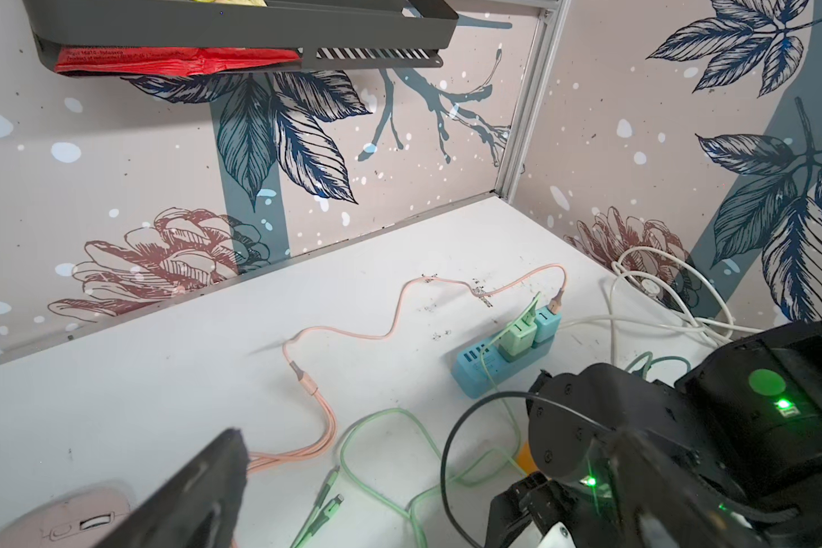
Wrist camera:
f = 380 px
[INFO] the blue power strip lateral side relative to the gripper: Right
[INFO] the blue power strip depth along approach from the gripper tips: 29.2 cm
